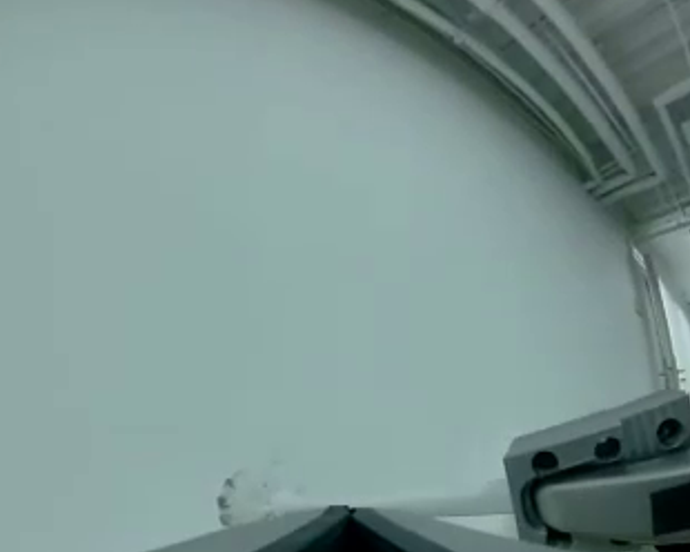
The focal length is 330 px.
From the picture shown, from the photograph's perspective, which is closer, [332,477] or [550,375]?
[332,477]

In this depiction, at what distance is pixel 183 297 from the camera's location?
19.58 inches

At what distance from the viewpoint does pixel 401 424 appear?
2.005 feet

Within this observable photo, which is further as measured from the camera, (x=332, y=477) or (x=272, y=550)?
(x=332, y=477)

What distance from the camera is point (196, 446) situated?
1.376 ft

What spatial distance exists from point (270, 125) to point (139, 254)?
0.407 m

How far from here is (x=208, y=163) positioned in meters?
0.609

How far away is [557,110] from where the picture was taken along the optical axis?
1614mm

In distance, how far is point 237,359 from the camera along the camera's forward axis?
1.650ft

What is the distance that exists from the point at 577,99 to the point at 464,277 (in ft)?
4.180

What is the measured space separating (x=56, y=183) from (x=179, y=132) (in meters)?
0.240

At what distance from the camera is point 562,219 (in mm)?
1469

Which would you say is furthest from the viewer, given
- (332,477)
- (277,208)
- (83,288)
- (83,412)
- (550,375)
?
(550,375)

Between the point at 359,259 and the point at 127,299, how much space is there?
442 mm

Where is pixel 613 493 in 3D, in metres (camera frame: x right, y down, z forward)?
(0.110, 0.082, 0.095)

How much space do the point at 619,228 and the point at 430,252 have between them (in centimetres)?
239.5

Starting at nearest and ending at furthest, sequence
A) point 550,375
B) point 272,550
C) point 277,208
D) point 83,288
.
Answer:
point 272,550, point 83,288, point 277,208, point 550,375

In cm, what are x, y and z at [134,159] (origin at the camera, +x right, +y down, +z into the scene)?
(-36.4, -21.8, 53.7)

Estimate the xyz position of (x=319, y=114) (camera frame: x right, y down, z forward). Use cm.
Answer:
(-6.1, -40.0, 81.6)

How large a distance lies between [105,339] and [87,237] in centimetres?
16.6

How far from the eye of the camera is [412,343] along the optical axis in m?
0.703

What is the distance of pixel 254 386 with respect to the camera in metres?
0.500

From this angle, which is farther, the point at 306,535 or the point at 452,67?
the point at 452,67
